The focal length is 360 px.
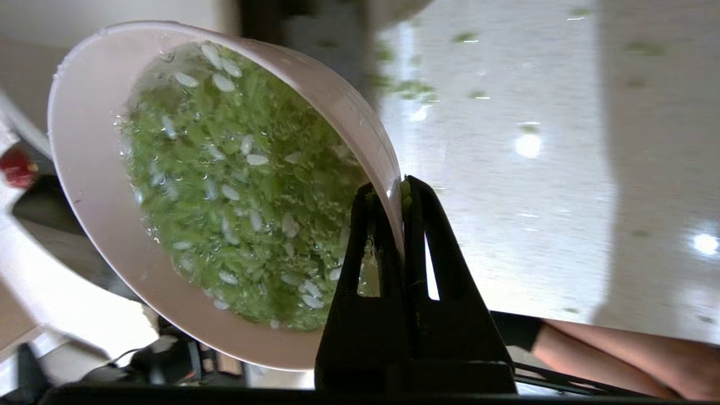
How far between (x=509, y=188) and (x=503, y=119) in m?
0.067

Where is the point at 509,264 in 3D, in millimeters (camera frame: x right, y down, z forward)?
(156, 64, 380)

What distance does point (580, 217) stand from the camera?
0.328 m

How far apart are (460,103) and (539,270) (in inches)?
7.58

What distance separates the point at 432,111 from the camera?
33.2 centimetres

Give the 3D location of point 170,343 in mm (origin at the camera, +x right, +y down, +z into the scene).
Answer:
(-290, 210, 536)

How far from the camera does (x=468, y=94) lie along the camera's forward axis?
31.2 centimetres

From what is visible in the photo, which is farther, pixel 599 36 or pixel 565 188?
pixel 565 188

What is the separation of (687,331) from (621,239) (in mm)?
107

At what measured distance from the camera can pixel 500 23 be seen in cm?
27.1

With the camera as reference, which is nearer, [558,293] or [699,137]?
[699,137]

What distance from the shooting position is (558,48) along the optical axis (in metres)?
0.267

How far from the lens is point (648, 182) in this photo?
0.290 metres

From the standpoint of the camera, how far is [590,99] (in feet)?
0.911

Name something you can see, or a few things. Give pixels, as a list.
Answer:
- bowl (89,169)

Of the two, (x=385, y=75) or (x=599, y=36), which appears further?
(x=385, y=75)

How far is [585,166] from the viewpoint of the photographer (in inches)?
12.00

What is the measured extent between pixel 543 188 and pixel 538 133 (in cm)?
5.3
